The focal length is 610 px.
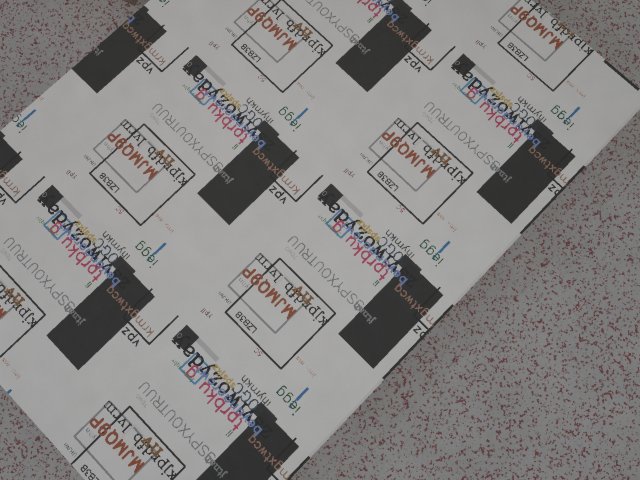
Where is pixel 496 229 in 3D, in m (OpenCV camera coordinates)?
(0.060, -0.004, 0.208)

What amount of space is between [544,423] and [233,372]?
0.109 metres

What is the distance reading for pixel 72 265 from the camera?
0.675ft

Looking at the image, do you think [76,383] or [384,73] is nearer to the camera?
[76,383]

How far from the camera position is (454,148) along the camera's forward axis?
214 millimetres

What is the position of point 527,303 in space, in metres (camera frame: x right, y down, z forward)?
(0.075, 0.023, 0.219)

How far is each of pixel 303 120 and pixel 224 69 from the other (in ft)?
0.113

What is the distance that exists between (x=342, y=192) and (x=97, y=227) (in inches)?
3.34

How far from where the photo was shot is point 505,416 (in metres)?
0.212

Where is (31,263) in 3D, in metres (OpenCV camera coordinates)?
(-0.098, 0.008, 0.206)

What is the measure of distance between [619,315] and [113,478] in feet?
0.595

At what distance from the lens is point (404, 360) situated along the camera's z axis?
0.215 meters

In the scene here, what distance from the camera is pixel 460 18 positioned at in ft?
0.731

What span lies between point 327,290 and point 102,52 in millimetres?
118

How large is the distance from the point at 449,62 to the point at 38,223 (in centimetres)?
15.5

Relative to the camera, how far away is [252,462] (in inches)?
7.64

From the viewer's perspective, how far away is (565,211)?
225mm

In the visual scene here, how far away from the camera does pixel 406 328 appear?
0.202m

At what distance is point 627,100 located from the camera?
0.712 ft

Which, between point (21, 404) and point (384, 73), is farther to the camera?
point (384, 73)
